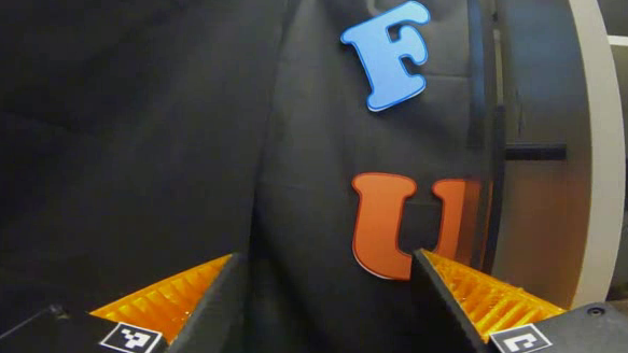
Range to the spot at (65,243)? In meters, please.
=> Roughly 0.459 meters from the viewpoint.
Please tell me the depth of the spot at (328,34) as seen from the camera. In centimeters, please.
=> It's about 104.0 centimeters away.
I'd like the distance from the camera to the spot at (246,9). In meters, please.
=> Depth: 0.822 meters.
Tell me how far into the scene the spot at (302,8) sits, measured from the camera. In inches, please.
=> About 41.2 inches from the camera.
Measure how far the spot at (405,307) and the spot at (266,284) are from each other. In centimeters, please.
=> The distance is about 38.2 centimeters.
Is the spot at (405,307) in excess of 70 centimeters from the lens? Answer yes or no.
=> yes
